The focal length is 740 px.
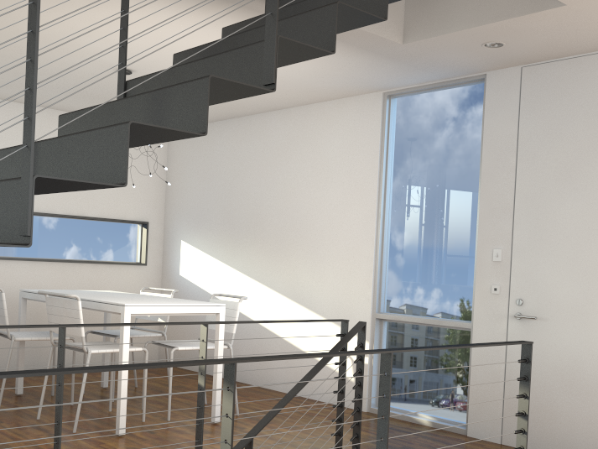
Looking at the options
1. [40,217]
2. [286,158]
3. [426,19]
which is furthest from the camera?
[40,217]

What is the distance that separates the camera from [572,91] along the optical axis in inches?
165

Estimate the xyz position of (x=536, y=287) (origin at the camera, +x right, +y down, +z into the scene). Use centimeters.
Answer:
(133, 36, 425)

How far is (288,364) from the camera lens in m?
5.64

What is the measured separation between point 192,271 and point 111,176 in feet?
15.5

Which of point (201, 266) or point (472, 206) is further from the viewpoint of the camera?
point (201, 266)

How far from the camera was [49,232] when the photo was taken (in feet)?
20.6

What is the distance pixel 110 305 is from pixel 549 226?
249 centimetres

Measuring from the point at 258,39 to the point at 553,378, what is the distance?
2587 mm

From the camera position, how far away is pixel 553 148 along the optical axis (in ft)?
13.9

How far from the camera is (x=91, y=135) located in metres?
2.03

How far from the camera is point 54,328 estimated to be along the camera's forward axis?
167 inches

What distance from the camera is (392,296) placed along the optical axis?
199 inches

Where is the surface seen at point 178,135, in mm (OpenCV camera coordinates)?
(-336, -246, 2072)

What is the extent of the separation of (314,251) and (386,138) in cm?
98

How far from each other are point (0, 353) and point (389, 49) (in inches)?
154

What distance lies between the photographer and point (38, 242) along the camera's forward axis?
6.22m

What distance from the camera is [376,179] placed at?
516 cm

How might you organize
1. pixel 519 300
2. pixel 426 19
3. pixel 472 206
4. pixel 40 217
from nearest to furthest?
1. pixel 426 19
2. pixel 519 300
3. pixel 472 206
4. pixel 40 217

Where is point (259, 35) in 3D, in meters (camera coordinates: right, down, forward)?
(-0.14, -0.67, 2.70)

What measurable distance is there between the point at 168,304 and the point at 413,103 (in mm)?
2150

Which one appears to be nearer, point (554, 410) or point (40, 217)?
point (554, 410)

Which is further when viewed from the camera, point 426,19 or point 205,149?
point 205,149
